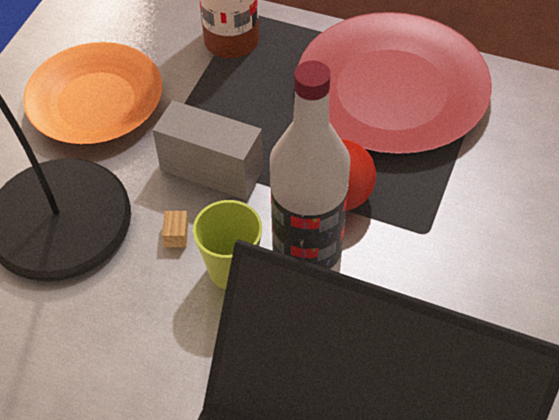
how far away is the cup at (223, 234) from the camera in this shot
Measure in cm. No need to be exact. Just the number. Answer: 94
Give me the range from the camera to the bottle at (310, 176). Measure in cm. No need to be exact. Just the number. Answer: 78
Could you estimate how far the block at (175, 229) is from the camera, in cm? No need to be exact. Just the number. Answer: 96
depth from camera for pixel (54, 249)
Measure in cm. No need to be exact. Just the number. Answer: 95
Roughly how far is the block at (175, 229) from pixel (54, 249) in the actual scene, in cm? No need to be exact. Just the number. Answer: 14
